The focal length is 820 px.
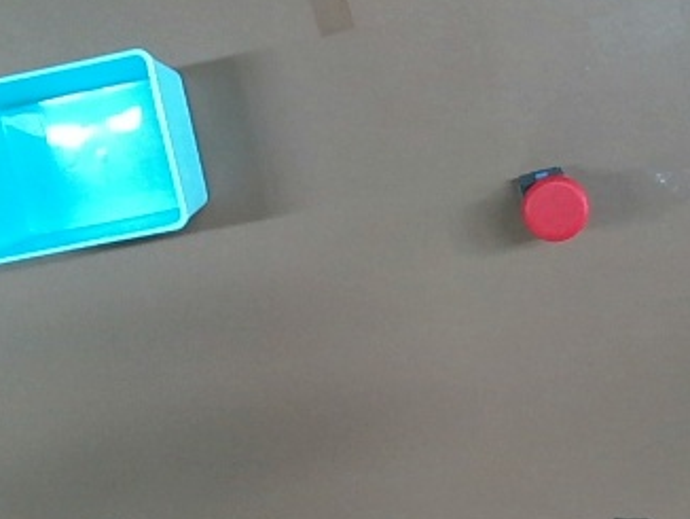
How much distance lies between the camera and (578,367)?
0.561 meters

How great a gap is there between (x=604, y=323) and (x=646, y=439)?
0.295ft

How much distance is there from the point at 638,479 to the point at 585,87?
0.911 feet

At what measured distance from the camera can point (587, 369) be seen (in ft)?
1.838

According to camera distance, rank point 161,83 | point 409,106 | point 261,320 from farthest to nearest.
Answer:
point 261,320 → point 409,106 → point 161,83

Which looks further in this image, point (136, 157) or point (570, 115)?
point (136, 157)

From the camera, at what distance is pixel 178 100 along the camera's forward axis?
0.540 metres

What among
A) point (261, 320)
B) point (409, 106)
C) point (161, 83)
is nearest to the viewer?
point (161, 83)

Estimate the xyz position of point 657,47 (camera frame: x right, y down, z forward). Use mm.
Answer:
(205, -139, 517)

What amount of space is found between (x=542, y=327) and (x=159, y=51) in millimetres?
320

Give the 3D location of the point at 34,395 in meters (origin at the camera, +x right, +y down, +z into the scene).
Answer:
(-0.220, 0.097, 0.613)

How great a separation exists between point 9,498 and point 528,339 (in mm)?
396

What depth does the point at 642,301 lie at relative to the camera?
1.795ft

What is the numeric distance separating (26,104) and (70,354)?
0.176 meters

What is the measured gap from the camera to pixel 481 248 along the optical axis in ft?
1.820

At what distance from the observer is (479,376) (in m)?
0.570

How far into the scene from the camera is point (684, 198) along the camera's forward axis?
0.532 m

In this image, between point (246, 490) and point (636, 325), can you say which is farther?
point (246, 490)

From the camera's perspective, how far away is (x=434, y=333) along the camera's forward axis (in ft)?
1.868

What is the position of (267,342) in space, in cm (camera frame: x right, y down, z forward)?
(-5.3, 5.7, 58.5)

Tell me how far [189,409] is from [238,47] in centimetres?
25.6

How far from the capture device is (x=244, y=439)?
1.968 ft

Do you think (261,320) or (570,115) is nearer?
(570,115)
